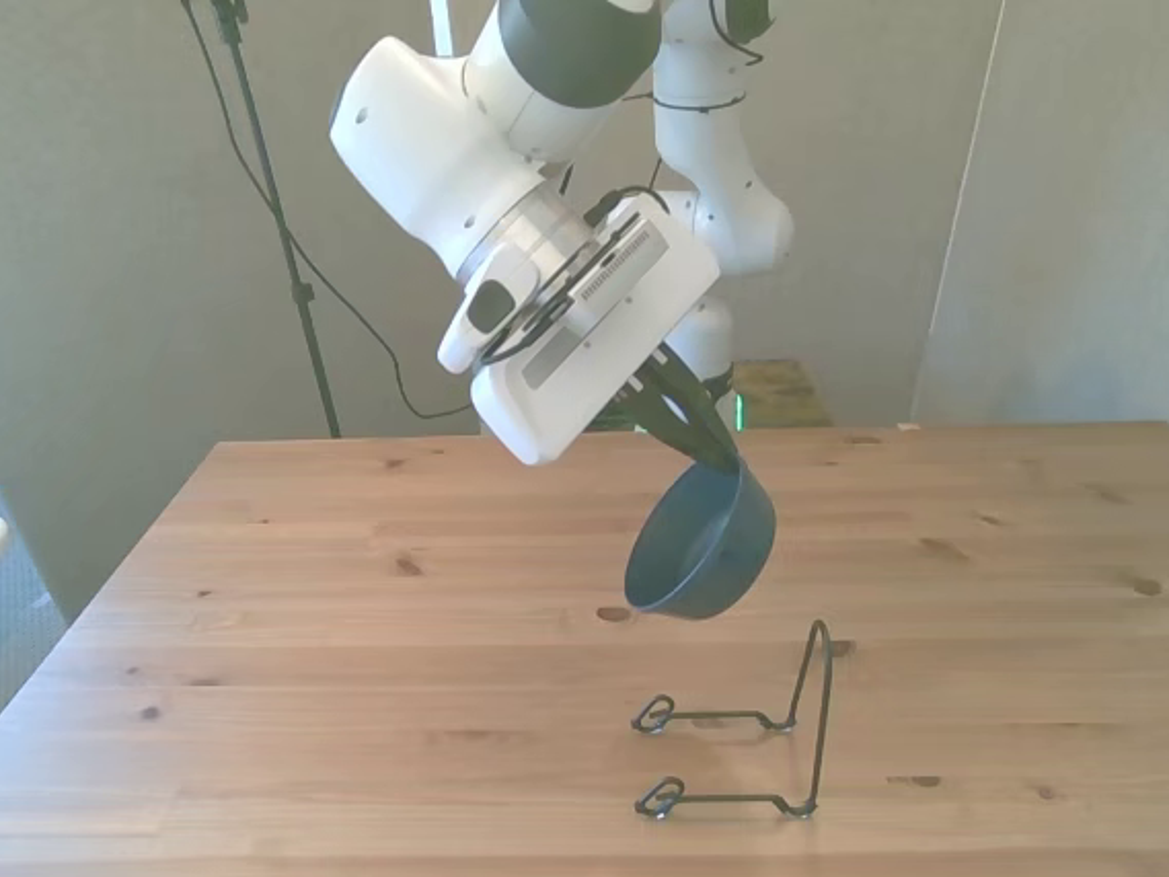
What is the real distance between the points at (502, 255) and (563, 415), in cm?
10.4
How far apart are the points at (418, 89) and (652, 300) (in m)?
0.19
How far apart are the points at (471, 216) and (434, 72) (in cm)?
9.2
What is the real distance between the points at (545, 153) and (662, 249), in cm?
10.0
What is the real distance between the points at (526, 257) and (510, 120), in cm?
9.8
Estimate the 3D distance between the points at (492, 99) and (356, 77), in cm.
8.4
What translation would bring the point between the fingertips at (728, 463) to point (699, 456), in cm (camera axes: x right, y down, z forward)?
-2.1, -0.4, -0.3
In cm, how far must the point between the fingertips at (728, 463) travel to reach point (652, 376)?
8.3
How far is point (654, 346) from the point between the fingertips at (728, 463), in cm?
9.7
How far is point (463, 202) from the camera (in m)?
0.48
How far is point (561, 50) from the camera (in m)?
0.46
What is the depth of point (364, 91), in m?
0.47
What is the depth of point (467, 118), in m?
0.48
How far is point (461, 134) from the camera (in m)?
0.48
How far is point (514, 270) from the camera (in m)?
0.49
